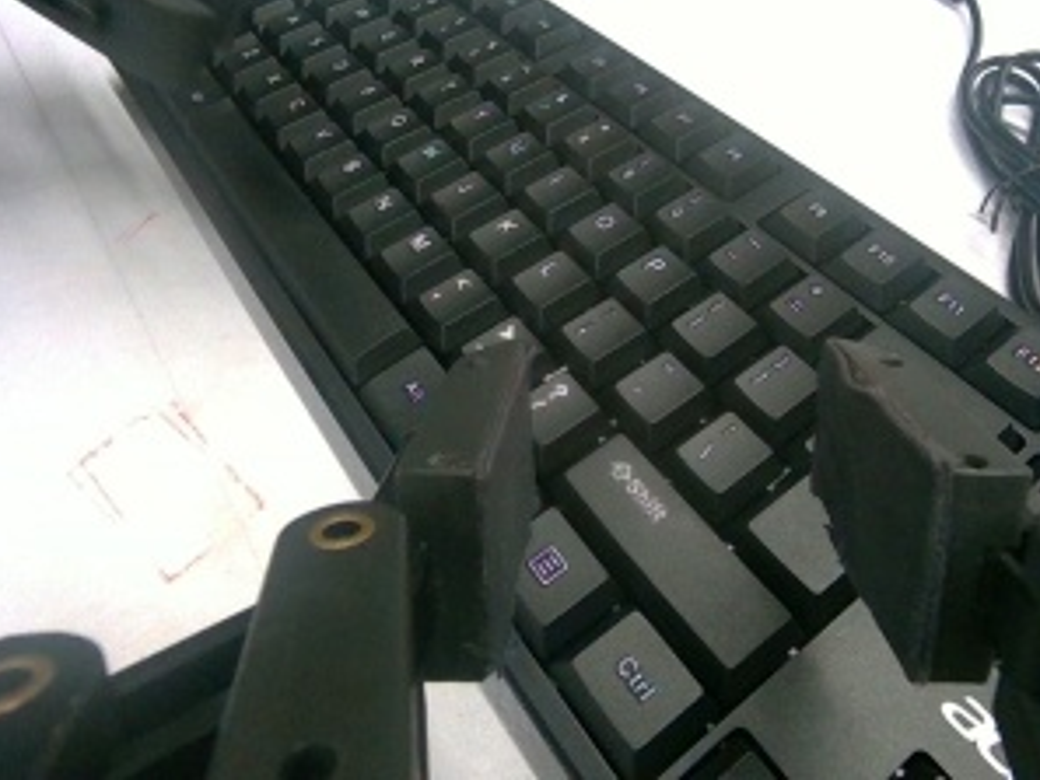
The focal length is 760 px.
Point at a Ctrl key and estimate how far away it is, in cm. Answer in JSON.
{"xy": [632, 690], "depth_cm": 11.8}
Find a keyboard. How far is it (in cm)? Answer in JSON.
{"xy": [470, 187], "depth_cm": 19.1}
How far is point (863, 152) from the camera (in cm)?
22.7
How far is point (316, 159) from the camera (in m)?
0.204
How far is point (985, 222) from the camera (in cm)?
20.6
